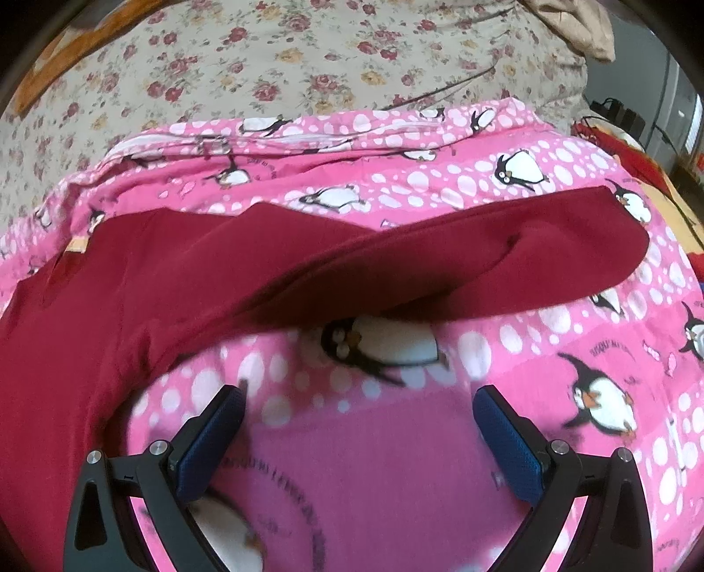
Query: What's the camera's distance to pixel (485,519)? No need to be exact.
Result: It's about 3 in away.
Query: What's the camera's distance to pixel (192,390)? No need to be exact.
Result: It's about 4 in away.
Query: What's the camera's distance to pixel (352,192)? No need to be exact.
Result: It's about 9 in away.
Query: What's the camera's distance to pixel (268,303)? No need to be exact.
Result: It's about 4 in away.
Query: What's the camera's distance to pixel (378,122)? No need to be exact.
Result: It's about 9 in away.
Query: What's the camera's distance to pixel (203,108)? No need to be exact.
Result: It's about 8 in away.
